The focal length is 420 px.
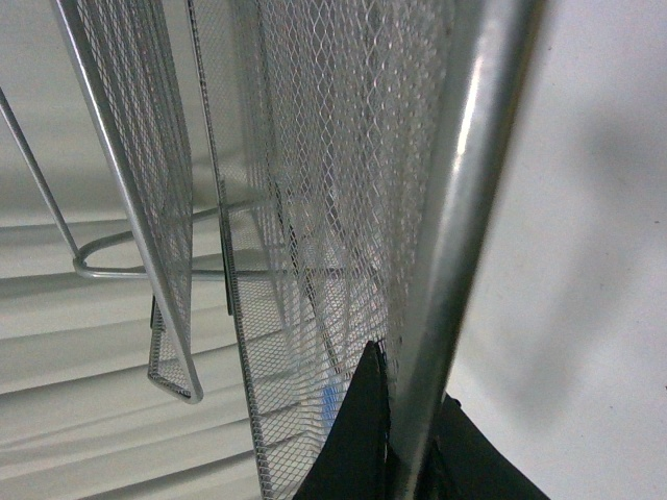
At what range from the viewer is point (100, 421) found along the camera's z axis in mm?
615

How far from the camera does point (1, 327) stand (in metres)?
0.485

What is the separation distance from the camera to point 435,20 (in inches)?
2.70

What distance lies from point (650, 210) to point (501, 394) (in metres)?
0.125

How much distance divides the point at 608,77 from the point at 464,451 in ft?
0.450

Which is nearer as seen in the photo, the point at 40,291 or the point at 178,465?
the point at 40,291

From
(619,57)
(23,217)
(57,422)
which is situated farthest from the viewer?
(57,422)

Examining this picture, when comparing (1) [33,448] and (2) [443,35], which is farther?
(1) [33,448]

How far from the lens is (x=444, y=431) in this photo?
68 millimetres

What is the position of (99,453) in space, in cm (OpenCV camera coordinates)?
(-37.1, 31.4, 65.0)

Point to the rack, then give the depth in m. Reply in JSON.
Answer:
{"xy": [459, 208], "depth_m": 0.056}

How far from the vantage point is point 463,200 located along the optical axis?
56 mm

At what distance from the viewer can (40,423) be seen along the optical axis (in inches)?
22.78

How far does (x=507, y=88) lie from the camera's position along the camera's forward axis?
0.050 m

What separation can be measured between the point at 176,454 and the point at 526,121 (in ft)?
2.530

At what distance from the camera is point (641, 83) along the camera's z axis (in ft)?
0.420

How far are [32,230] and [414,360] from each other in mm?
504

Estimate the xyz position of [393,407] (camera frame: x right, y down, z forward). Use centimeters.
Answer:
(1.0, 2.6, 7.2)
